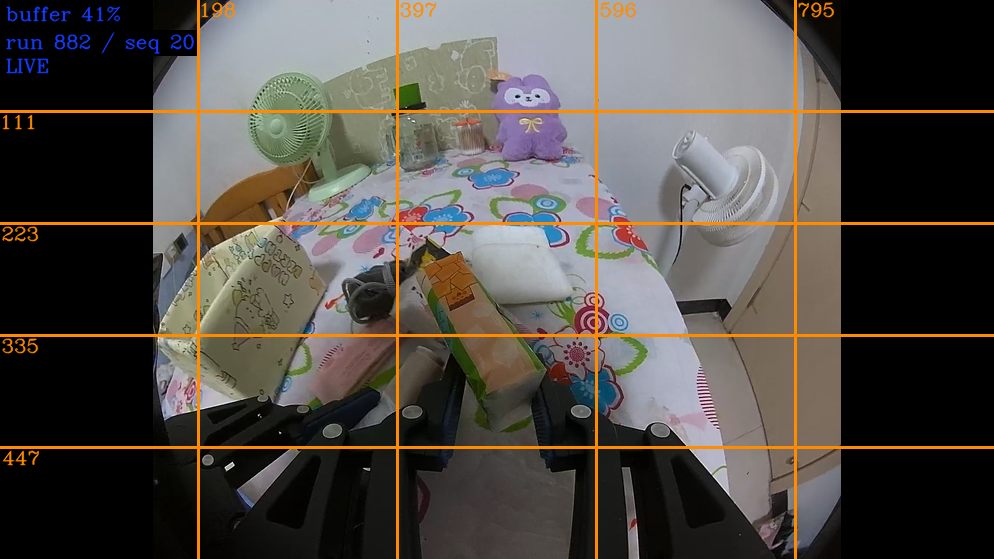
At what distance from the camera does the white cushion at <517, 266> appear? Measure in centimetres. 20.5 cm
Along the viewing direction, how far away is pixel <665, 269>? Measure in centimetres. 67.1 cm
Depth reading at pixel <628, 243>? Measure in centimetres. 25.3 cm
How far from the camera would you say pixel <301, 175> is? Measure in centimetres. 55.1 cm
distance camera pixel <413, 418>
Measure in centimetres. 7.3 cm
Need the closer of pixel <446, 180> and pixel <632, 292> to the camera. Pixel <632, 292>
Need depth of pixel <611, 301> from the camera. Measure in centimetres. 20.1 cm
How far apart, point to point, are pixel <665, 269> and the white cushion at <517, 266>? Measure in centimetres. 68.0 cm
